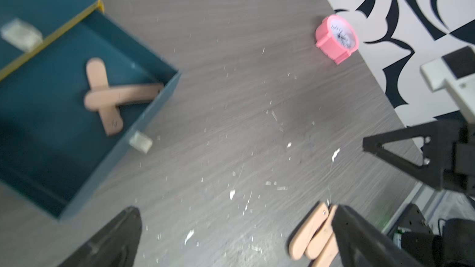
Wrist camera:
[request] Should the jaws be shifted right to match up with the drawer seen at (27, 131)? Return a boolean.
[reply] false
[request] How far must I push the gripper forward so the fingertips line up with the drawer seen at (27, 131) in centimetres? Round it. Tell me briefly.
[reply] Still 13 centimetres.
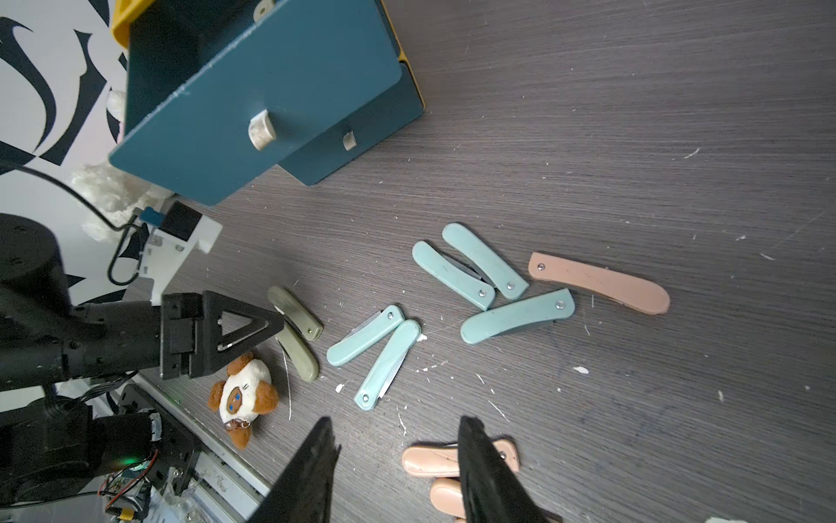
[request] Should the jaws be shifted right to match up with the teal knife seen at (387, 365)? Return a boolean.
[reply] false
[request] How far must I push the gripper forward so the fingertips line up with the teal knife seen at (387, 365) in centimetres? Round it. Tell me briefly.
[reply] Still 16 centimetres.
